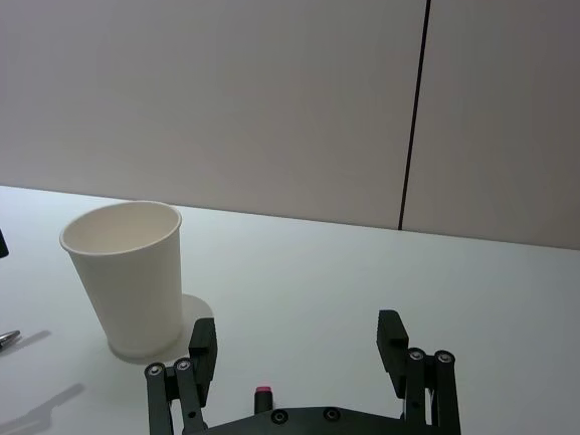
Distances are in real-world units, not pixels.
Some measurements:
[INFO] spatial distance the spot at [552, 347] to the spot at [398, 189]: 22.9 centimeters
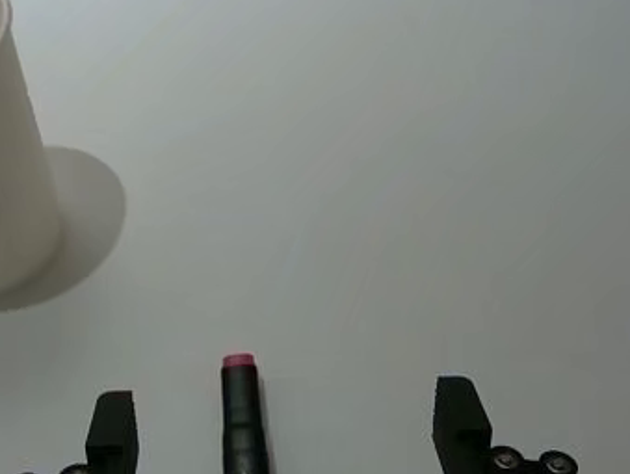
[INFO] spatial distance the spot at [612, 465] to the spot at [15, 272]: 23.2 centimeters
